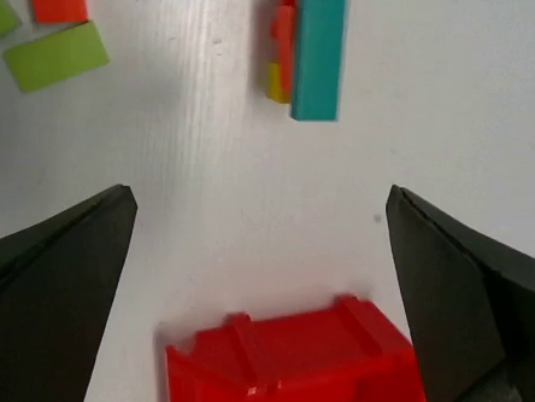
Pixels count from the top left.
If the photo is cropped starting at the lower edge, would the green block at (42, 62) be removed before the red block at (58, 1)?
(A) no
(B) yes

(B)

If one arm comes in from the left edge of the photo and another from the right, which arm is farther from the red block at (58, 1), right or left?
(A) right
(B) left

(A)

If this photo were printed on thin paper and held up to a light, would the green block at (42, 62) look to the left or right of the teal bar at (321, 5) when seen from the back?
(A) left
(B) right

(B)

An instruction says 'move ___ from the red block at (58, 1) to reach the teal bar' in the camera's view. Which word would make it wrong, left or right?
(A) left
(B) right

(A)

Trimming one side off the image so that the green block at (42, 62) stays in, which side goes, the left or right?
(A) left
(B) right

(B)

